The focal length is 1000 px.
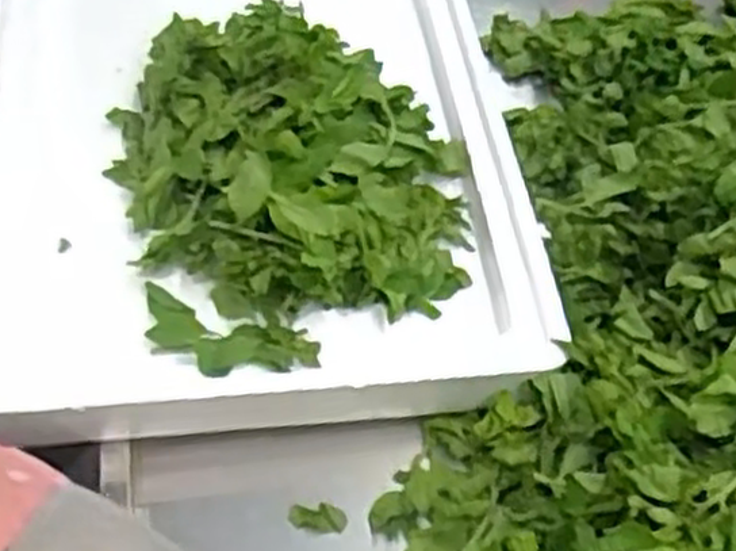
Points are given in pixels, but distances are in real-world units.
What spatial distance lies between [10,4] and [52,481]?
0.459 m

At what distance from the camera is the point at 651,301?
24.83 inches

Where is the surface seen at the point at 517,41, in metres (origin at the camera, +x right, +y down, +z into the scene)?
(0.121, -0.193, 0.824)

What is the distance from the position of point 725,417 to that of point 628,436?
0.053 metres

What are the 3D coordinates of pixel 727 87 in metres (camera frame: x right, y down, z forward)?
(0.254, -0.135, 0.730)

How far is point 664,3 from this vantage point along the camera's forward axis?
865 mm

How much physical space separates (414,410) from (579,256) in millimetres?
146

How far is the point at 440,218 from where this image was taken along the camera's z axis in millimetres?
683

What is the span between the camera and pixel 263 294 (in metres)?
0.626

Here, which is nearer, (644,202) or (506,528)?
(506,528)

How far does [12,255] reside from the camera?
64.8 centimetres

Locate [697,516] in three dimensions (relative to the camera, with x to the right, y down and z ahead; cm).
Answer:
(15.7, 11.5, 50.5)

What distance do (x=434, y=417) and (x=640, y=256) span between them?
17.8 centimetres

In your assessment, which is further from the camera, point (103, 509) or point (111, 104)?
point (111, 104)

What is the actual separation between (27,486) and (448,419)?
0.303m

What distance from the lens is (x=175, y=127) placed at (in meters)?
0.682

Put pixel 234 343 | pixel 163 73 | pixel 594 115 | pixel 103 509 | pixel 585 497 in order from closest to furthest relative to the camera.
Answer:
pixel 103 509, pixel 585 497, pixel 234 343, pixel 163 73, pixel 594 115

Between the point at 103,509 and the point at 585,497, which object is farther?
the point at 585,497

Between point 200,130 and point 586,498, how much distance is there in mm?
337

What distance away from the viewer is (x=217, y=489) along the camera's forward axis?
68.1 cm

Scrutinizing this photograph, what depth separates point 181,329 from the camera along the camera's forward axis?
62.3 cm

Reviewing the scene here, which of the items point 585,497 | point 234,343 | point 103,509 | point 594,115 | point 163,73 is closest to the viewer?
point 103,509

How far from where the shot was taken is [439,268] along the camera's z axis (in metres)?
0.650
